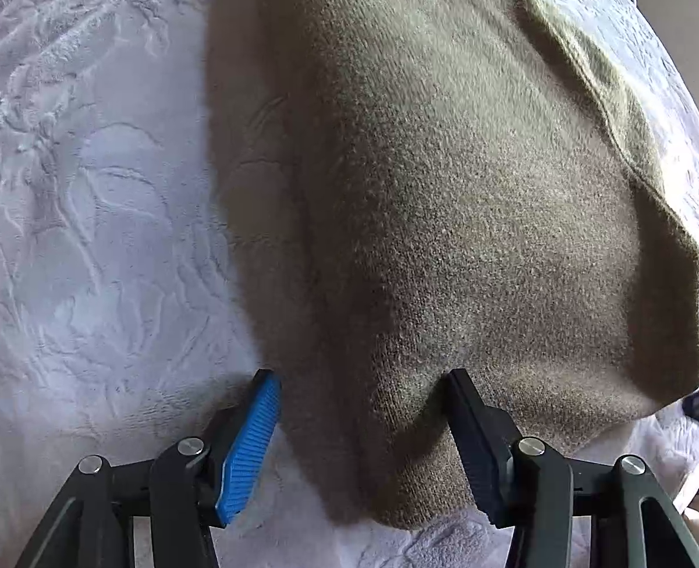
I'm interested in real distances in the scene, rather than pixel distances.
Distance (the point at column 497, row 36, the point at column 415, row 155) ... 11 centimeters.
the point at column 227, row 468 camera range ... 7 centimeters.
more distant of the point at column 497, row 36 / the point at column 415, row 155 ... The point at column 497, row 36.
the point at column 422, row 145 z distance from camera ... 12 centimeters.
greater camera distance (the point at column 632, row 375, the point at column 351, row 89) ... The point at column 632, row 375.
